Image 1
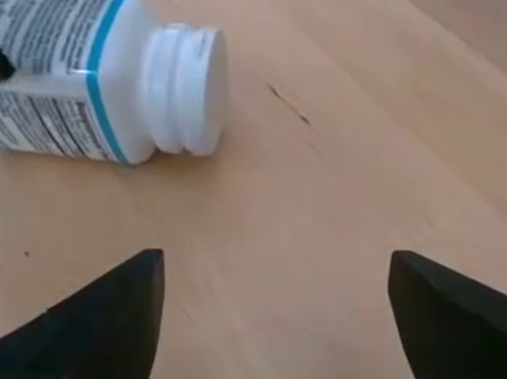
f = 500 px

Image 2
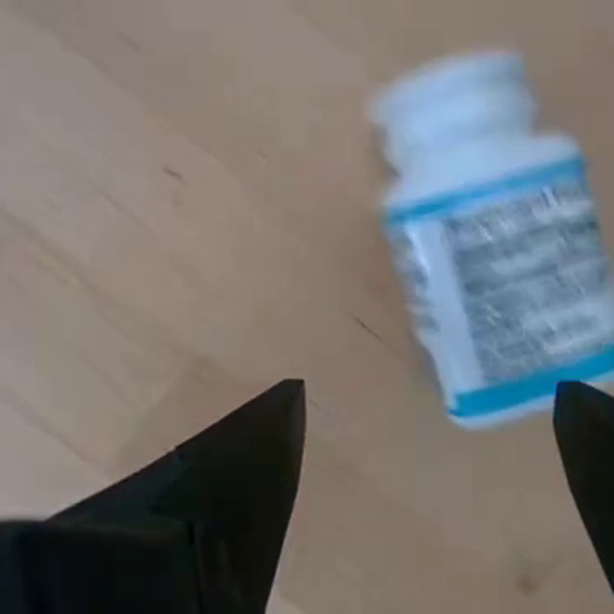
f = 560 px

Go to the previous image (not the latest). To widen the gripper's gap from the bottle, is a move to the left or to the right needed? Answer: right
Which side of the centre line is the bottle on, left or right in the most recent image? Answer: right
